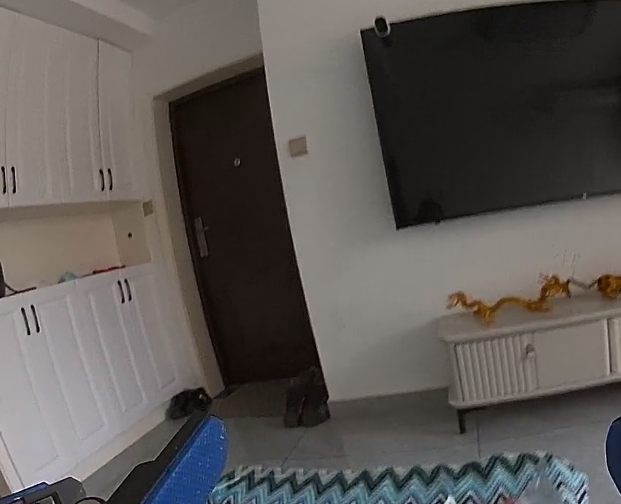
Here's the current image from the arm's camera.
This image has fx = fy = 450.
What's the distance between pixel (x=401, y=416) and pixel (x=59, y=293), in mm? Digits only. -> 1768
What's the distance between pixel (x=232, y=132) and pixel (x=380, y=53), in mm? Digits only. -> 1304
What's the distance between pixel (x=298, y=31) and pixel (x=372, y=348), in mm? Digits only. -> 1521
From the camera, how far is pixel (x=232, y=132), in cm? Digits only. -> 279.1
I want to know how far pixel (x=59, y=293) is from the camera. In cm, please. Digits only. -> 200.6
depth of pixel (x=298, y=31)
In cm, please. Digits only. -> 195.3
